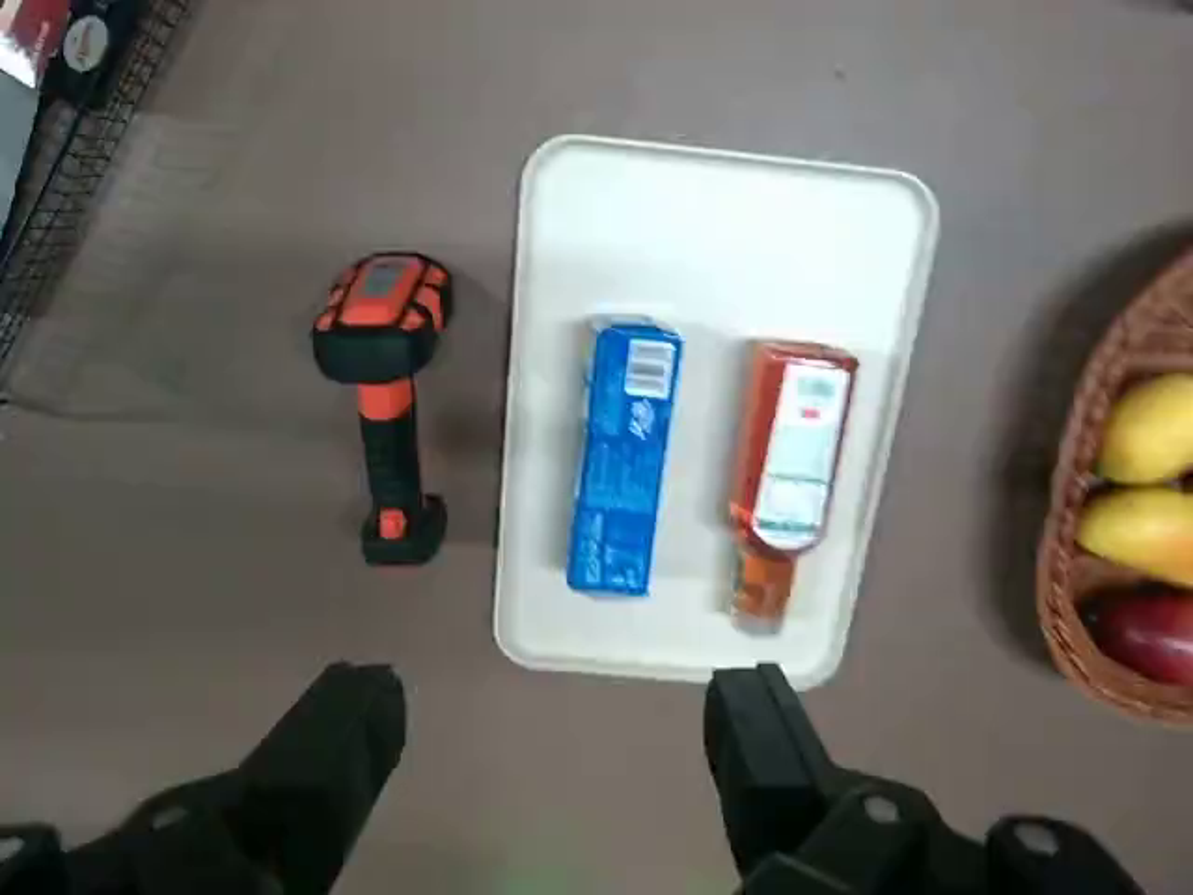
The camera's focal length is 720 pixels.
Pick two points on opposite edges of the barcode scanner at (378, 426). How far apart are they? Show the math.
Physical size ≈ 19.6 cm
Opposite edges: (375, 564), (383, 254)
Size in the image = √((383 - 375)² + (564 - 254)²) = 310 px
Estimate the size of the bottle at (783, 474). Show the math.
Physical size ≈ 20.1 cm
Opposite edges: (752, 631), (809, 344)
Size in the image = √((809 - 752)² + (631 - 344)²) = 293 px
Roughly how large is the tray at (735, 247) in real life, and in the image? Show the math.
Physical size ≈ 38.0 cm
Opposite edges: (693, 678), (733, 154)
Size in the image = √((733 - 693)² + (678 - 154)²) = 526 px
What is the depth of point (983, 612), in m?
0.547
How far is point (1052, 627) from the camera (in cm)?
47.9
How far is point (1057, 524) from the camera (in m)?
0.457
